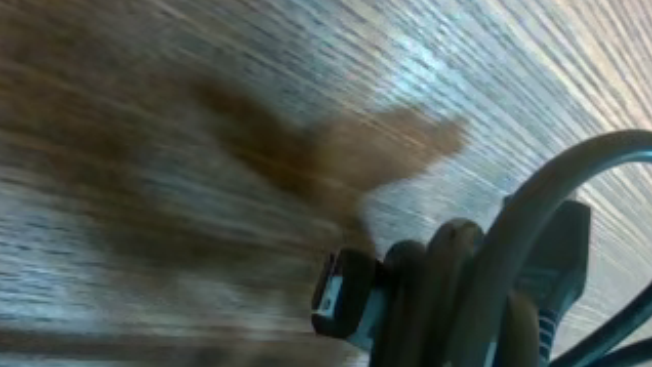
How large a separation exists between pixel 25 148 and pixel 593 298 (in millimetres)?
235

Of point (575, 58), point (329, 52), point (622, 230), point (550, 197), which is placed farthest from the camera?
point (622, 230)

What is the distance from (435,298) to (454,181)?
0.256 ft

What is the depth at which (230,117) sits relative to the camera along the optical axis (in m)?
0.113

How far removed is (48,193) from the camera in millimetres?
101

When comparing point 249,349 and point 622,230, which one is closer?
point 249,349

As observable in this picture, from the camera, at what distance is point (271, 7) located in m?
0.108

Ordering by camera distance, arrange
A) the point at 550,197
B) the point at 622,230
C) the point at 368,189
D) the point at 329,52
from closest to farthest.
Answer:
the point at 550,197, the point at 329,52, the point at 368,189, the point at 622,230

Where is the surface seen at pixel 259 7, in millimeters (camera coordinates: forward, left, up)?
(107, 9, 26)

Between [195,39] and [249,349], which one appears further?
[249,349]

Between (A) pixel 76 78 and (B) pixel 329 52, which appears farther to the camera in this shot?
(B) pixel 329 52

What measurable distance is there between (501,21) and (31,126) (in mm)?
93

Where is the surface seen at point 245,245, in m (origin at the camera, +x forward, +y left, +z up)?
(0.129, 0.015, -0.012)

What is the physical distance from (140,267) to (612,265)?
0.209 meters

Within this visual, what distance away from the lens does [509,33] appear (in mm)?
146

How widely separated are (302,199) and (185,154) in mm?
28

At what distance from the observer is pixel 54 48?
9.3 centimetres

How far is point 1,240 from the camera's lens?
101 millimetres

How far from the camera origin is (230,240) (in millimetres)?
126

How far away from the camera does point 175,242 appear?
0.119 metres

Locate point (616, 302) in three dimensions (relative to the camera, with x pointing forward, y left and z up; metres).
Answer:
(0.292, -0.136, -0.055)

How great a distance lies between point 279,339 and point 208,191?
4.7 centimetres

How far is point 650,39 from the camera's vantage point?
188 millimetres
